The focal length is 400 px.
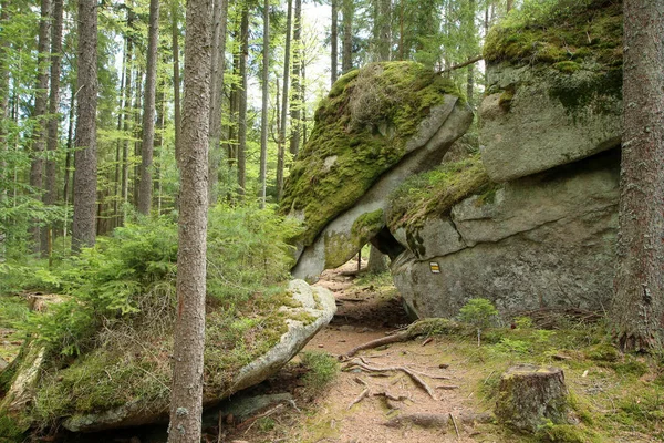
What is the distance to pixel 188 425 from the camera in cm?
360

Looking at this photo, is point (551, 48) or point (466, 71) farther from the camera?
point (466, 71)

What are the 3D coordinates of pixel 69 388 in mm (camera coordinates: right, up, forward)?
(-2769, -1755, 4215)

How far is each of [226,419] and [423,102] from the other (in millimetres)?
7793

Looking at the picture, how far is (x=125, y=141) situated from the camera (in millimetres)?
23469

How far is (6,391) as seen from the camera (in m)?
5.20

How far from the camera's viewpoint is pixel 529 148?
6316 millimetres

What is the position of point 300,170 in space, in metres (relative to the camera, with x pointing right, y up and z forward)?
(-0.88, 1.44, 11.20)

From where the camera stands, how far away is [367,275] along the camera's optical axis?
15086 millimetres

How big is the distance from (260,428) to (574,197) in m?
5.64

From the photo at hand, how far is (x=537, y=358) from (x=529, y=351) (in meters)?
0.31

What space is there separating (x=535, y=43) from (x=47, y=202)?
15746 millimetres

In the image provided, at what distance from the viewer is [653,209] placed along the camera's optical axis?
4590 millimetres

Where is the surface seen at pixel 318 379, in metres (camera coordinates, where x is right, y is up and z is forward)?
(-0.19, -2.14, 5.44)

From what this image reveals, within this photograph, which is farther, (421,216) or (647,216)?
(421,216)

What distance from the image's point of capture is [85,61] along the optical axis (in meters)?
9.57

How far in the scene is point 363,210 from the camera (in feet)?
31.5

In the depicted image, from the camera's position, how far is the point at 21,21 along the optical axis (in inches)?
276

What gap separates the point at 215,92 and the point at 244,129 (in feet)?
11.7

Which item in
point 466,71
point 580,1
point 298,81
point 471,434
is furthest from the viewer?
point 298,81

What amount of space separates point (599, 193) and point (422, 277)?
3.35 metres

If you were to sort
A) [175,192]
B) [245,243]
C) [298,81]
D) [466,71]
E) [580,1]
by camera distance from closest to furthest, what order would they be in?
[245,243] < [580,1] < [175,192] < [466,71] < [298,81]

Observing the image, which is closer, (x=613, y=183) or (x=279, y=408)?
(x=279, y=408)
